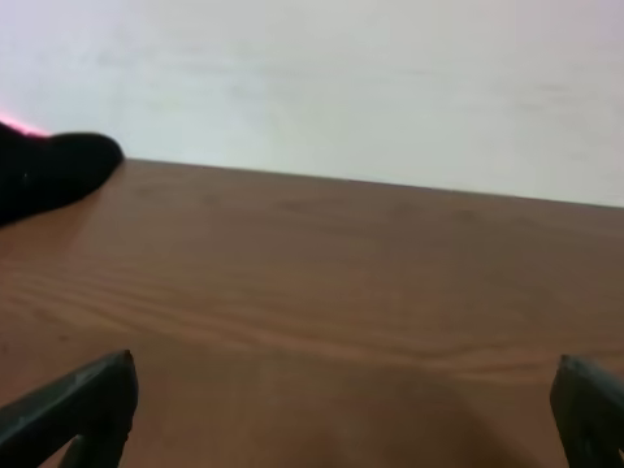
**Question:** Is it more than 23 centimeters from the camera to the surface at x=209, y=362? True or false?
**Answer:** True

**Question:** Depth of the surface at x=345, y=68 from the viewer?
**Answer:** 55 centimeters

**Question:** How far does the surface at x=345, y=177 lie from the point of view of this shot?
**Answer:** 62 centimeters

